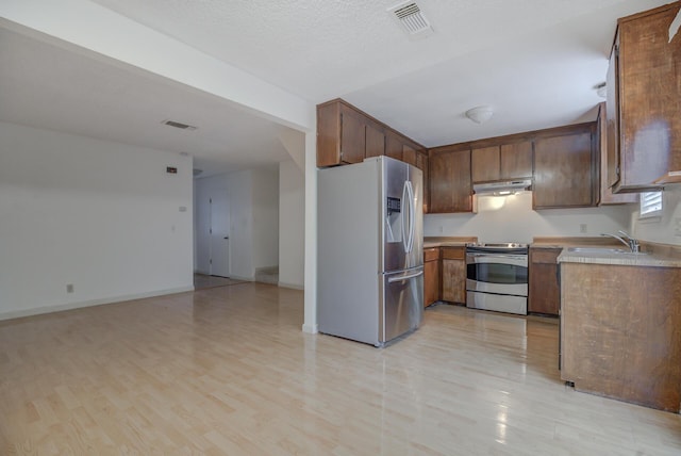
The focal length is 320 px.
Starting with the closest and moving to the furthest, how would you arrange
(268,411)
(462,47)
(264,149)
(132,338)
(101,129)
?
(268,411) → (462,47) → (132,338) → (101,129) → (264,149)

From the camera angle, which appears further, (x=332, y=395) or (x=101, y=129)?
(x=101, y=129)

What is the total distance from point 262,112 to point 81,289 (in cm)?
401

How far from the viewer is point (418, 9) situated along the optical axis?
1.93 m

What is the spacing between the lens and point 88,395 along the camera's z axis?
2.13 meters

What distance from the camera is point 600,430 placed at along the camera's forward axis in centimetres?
172

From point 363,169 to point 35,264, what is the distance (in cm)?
459

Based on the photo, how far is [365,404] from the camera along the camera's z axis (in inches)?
78.7

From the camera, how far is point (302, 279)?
19.6 feet

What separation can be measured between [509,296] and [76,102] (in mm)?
5538

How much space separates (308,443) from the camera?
64.1 inches

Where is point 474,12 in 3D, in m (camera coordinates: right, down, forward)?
(0.83, -1.34, 1.96)

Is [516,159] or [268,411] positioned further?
[516,159]

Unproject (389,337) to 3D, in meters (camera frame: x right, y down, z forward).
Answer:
(0.48, 1.05, 3.04)

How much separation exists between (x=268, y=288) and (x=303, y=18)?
4.89 m

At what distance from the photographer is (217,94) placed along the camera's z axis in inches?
100.0

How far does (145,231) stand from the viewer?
532cm

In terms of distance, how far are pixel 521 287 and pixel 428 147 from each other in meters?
2.44

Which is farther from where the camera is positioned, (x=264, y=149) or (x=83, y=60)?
(x=264, y=149)

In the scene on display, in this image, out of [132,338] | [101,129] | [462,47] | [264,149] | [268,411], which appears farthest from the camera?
[264,149]

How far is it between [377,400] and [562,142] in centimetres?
393

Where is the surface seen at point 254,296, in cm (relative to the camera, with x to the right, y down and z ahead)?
(-143, 115, 529)

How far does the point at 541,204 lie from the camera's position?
417 cm
